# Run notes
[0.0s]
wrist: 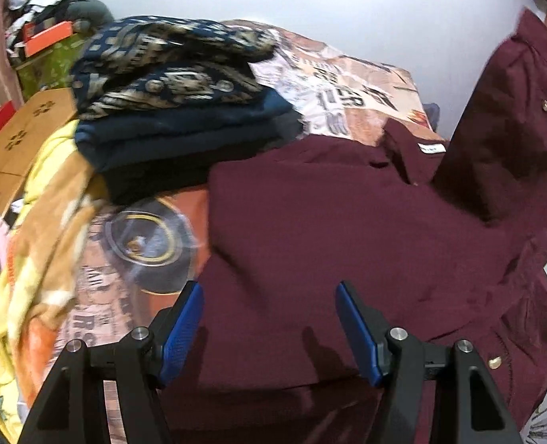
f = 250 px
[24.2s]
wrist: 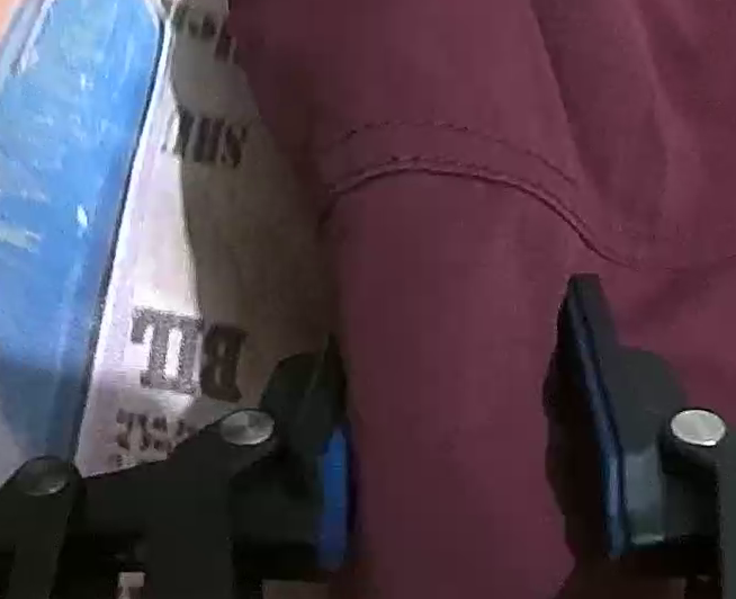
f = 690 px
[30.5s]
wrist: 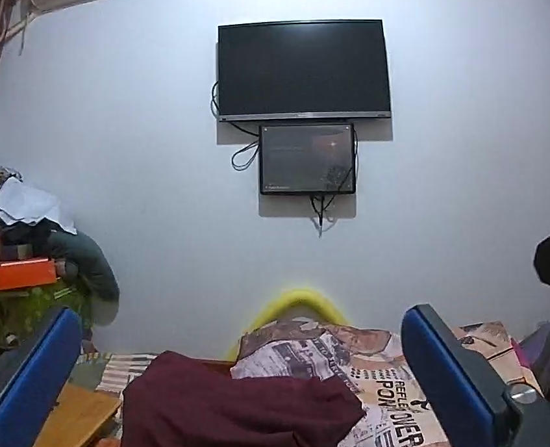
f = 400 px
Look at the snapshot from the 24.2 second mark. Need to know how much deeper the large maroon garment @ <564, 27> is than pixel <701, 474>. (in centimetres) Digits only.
6.3
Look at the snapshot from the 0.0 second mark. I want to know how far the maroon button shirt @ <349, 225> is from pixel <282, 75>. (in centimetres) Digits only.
41.0
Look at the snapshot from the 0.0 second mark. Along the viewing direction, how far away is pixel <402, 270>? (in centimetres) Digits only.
18.1
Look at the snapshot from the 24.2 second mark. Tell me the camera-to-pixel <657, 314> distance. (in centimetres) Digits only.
14.1
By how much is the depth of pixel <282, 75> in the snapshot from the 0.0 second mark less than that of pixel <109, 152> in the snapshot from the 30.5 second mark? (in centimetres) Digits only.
128.8
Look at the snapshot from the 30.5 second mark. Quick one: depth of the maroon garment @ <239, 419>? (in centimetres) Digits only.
41.9
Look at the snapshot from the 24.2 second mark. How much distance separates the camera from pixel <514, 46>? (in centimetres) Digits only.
12.0
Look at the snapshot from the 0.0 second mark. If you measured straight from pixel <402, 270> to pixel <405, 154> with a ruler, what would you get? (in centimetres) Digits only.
17.3
